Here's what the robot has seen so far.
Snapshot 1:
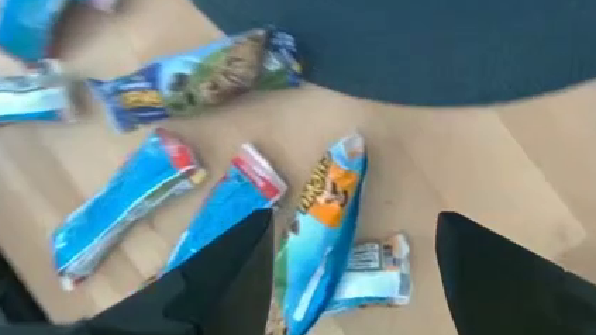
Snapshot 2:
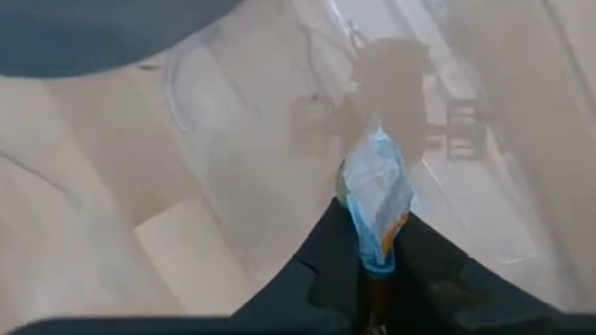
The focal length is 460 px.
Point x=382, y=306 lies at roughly 9.0 cm from the camera.
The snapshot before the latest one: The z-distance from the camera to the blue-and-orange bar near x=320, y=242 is 22.4 cm.
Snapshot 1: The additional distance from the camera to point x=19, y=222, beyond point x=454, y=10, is 12.2 cm.
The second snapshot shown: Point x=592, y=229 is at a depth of 21.4 cm.
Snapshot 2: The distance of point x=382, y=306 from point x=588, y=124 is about 17.3 cm.
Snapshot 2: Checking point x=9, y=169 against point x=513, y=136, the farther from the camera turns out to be point x=9, y=169.
